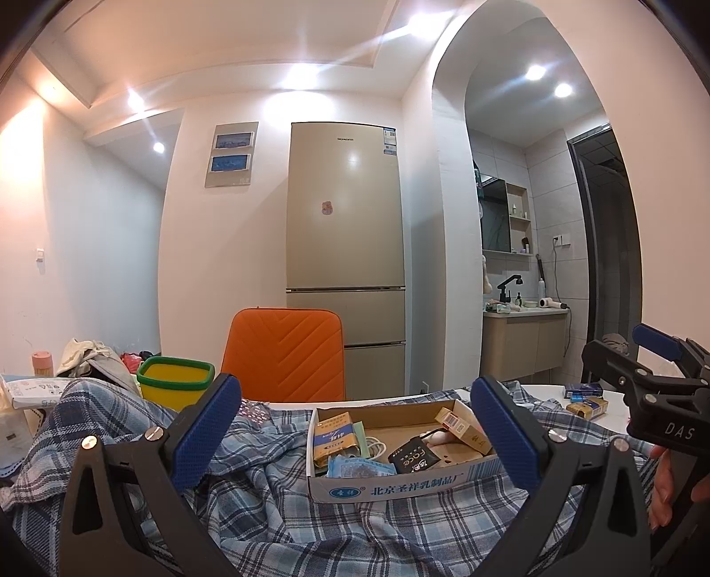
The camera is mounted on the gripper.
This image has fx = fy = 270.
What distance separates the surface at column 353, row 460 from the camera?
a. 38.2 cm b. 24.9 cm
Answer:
b. 24.9 cm
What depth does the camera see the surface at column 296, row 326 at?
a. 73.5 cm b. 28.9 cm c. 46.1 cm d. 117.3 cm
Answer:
a. 73.5 cm
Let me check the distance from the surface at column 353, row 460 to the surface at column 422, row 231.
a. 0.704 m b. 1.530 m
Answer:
b. 1.530 m
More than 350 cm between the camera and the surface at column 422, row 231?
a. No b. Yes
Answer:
a. No
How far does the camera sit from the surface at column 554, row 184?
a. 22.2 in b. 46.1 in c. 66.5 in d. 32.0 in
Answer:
c. 66.5 in
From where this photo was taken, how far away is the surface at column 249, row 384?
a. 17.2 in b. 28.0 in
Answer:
b. 28.0 in
